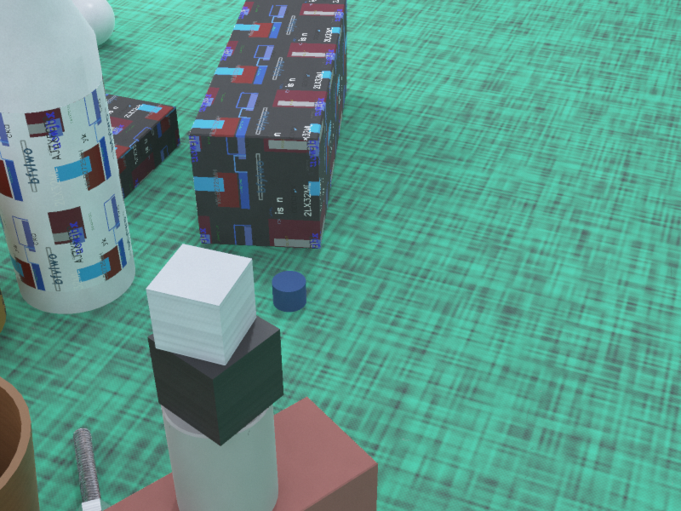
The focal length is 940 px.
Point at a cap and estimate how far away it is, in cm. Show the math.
Position in the image: (288, 291)
Opposite edges: (288, 271), (288, 312)
Apparent size = 312 - 271 = 41 px
Real size ~ 2.2 cm
Depth = focal length * real size / apparent size = 940 * 2.2 / 41 = 50.4 cm
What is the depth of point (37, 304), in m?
0.495
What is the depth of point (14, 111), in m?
0.423
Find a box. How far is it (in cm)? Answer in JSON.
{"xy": [271, 126], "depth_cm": 50.7}
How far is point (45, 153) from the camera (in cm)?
43.7
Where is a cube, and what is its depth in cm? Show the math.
Position in the image: (203, 303)
Opposite edges: (189, 356), (212, 251)
Apparent size = sqrt((212 - 189)**2 + (356 - 251)**2) = 107 px
Real size ~ 3.3 cm
Depth = focal length * real size / apparent size = 940 * 3.3 / 107 = 29.0 cm
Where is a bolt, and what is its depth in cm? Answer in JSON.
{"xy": [88, 472], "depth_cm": 39.8}
